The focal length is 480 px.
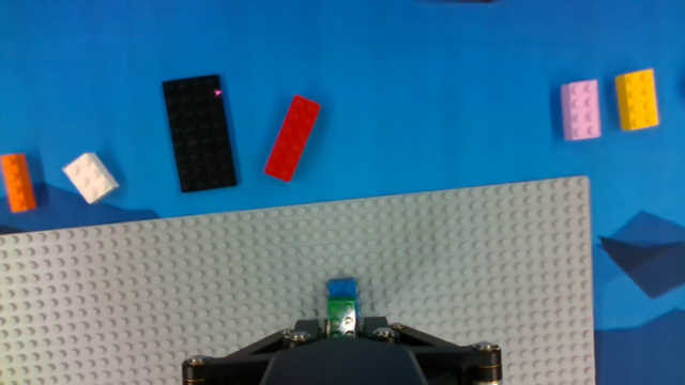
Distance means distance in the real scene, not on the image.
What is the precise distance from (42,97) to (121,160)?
55 millimetres

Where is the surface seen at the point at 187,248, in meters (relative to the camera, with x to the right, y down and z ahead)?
(-0.093, 0.029, 0.285)

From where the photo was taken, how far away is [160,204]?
28.2cm

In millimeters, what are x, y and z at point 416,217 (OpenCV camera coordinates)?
(42, 11, 287)

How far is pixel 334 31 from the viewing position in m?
0.274

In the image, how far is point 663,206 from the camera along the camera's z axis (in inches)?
11.51

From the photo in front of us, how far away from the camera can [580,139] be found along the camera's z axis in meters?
0.278

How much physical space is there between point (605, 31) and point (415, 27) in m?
0.110

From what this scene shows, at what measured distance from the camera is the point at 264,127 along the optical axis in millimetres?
279

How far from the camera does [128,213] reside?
0.282 meters

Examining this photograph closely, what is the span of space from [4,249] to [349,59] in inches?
9.00

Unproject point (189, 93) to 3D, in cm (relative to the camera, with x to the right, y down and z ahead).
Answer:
(-8.8, -6.0, 27.3)

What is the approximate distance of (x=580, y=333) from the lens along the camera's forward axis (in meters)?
0.295

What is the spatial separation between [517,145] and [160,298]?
230 mm

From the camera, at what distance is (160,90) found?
27.5 cm

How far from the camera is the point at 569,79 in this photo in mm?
282

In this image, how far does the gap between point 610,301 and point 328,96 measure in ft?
0.696

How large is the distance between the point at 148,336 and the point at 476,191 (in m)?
0.214
